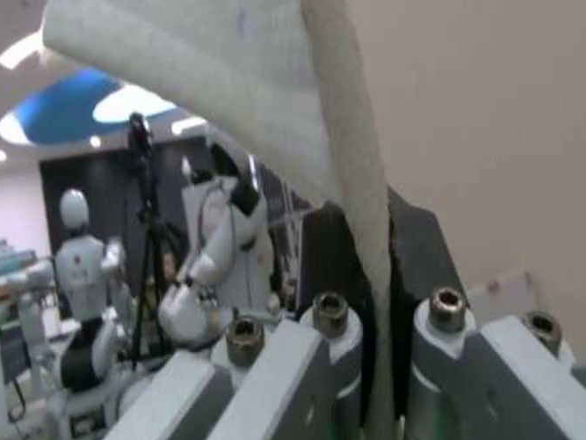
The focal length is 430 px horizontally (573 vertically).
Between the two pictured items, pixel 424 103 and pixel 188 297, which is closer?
pixel 188 297

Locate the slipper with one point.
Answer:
(206,36)

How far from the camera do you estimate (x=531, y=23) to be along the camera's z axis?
1.144 m

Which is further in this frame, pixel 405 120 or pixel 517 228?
pixel 405 120

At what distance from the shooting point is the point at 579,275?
114.2cm

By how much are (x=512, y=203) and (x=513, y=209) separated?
1.3cm

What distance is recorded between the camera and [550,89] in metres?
1.128

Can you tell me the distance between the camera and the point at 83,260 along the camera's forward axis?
3009 millimetres

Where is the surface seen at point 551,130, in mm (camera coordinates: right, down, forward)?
(721, -187, 1145)

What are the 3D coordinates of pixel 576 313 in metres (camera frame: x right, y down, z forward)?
(0.804, 0.199, 1.169)

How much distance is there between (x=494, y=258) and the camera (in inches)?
55.49

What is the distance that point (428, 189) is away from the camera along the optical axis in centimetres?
164.7

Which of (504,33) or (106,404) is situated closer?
(504,33)

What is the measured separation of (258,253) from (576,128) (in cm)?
100.2

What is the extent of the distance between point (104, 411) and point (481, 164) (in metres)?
2.271

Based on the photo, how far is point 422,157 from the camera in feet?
5.417

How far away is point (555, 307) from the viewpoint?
1221mm

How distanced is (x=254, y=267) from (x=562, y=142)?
98.6 centimetres
